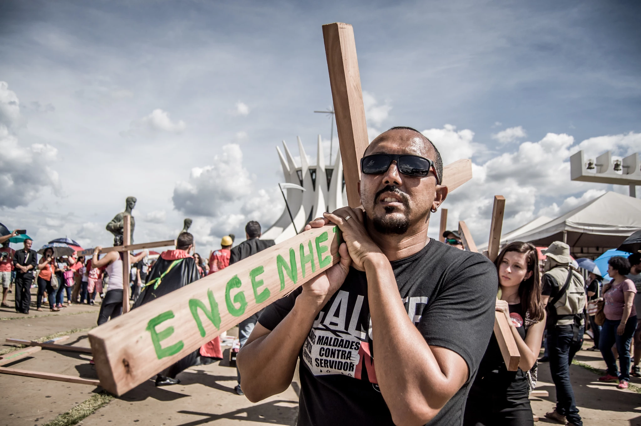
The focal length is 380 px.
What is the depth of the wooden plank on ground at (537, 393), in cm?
494.5
